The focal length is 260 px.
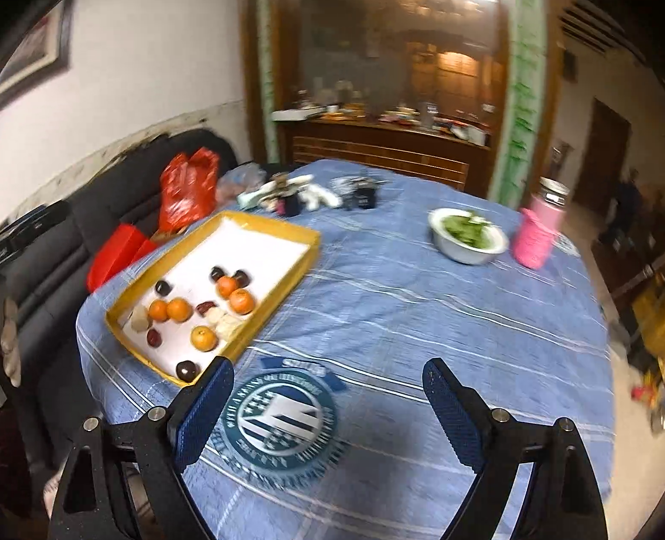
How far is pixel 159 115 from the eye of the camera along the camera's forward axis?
1.07 metres

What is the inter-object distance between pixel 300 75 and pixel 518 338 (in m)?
1.76

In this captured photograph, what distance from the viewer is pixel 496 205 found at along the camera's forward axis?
616 millimetres

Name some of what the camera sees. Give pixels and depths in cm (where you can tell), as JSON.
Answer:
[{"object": "pink bottle", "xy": [537, 232], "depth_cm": 37.9}, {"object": "round printed emblem", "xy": [280, 419], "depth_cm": 23.0}, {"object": "tray", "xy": [289, 270]}]

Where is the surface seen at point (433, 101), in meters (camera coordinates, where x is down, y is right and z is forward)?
(-0.893, 0.529, 1.092)

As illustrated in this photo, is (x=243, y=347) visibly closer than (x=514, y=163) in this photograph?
Yes

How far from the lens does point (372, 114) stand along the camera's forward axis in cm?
127.0

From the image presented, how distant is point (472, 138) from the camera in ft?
3.20

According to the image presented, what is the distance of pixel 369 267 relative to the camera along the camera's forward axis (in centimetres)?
41.6

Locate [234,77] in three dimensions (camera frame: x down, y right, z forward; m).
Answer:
(-1.412, -0.695, 1.413)

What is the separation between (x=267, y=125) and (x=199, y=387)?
1882mm

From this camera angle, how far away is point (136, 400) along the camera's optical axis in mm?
218

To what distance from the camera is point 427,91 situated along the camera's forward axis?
3.523ft

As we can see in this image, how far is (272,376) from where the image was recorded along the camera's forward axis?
0.879 feet

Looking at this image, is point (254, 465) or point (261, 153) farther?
point (261, 153)

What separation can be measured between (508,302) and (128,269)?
0.68 m

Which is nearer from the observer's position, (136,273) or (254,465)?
(254,465)

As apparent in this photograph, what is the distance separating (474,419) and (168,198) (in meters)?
1.13
